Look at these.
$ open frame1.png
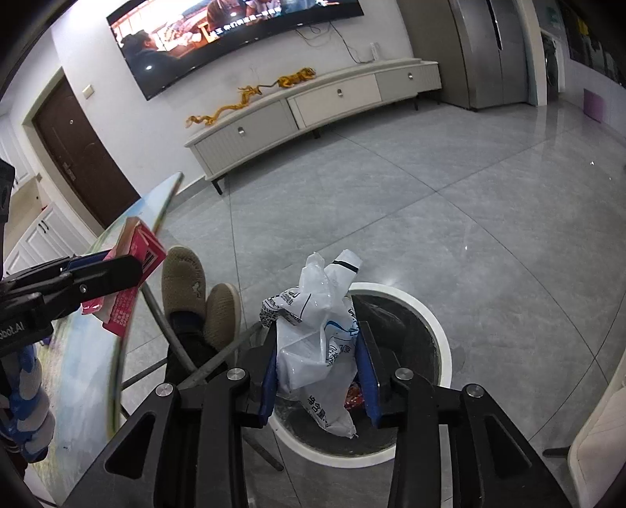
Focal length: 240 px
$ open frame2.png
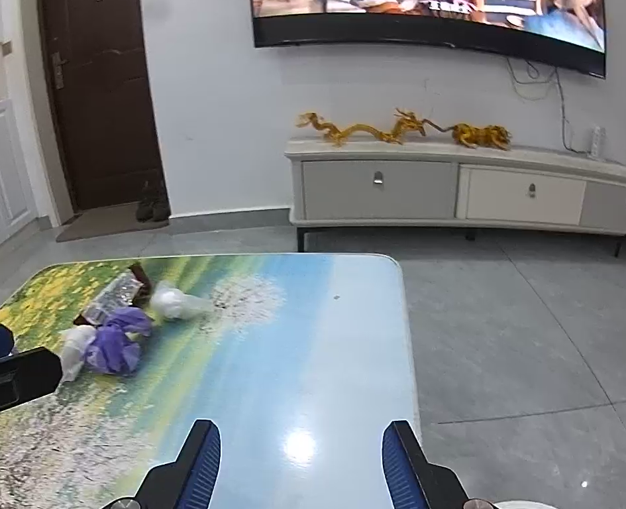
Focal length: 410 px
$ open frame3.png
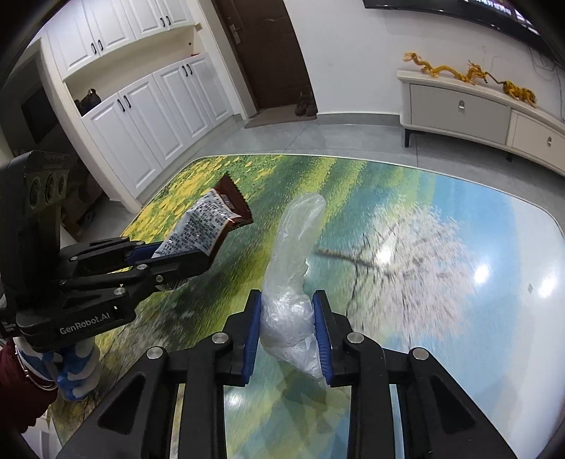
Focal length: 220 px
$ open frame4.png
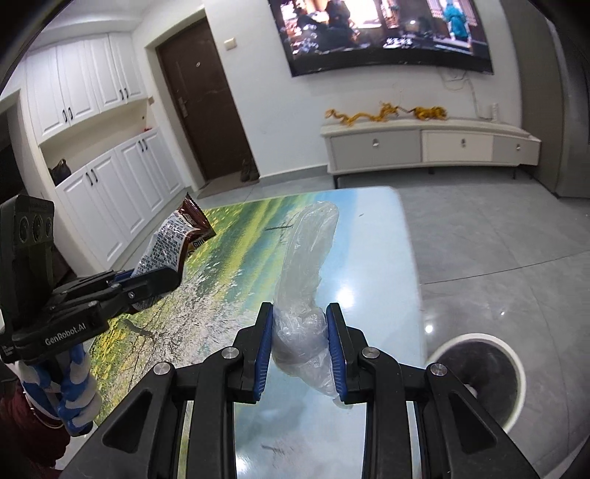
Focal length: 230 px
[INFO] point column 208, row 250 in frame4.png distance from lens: 0.441 metres
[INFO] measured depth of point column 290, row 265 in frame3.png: 0.112 metres
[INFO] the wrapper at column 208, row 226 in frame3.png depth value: 0.148 metres
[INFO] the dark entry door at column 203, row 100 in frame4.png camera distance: 1.921 metres
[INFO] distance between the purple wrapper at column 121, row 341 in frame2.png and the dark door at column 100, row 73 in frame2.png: 2.447 metres
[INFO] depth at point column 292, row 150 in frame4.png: 1.650 metres
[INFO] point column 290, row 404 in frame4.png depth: 0.187 metres
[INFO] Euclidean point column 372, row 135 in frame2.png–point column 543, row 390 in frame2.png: 1.152 metres
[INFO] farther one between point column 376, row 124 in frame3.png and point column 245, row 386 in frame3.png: point column 376, row 124 in frame3.png
